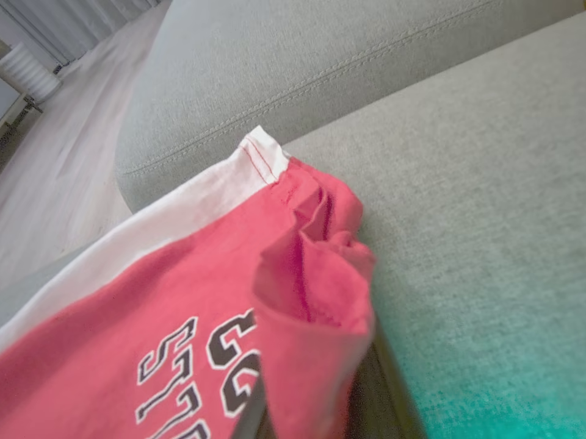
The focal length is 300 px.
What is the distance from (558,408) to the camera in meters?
0.060

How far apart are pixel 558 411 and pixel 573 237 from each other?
5.0 cm

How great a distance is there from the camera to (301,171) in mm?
136

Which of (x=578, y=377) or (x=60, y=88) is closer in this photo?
(x=578, y=377)

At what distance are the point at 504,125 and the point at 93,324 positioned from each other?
18.4 cm

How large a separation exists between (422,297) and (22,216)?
5.891 feet

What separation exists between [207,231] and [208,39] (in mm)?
336

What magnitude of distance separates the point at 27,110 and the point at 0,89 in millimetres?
459

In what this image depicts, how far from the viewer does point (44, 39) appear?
2964 mm

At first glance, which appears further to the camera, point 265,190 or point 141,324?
point 265,190

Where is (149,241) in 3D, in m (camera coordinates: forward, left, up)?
(0.141, 0.063, -0.010)

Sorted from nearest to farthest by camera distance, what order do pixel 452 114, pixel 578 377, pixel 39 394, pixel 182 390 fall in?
1. pixel 578 377
2. pixel 182 390
3. pixel 39 394
4. pixel 452 114

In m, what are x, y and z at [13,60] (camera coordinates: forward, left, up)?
(2.387, 2.010, 1.146)

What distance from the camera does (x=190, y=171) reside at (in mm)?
346

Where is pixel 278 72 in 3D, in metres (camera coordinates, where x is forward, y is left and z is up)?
(0.309, 0.014, 0.143)

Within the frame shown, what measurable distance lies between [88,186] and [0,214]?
2.309 ft

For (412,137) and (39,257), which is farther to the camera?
(39,257)

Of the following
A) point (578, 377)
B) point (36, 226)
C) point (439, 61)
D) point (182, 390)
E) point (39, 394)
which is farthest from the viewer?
point (36, 226)

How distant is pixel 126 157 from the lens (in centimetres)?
37.5

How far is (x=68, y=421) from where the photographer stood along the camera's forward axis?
9.8cm

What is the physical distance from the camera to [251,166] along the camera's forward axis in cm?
15.2

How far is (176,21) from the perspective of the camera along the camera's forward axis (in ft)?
1.697

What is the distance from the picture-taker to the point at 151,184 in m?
0.361
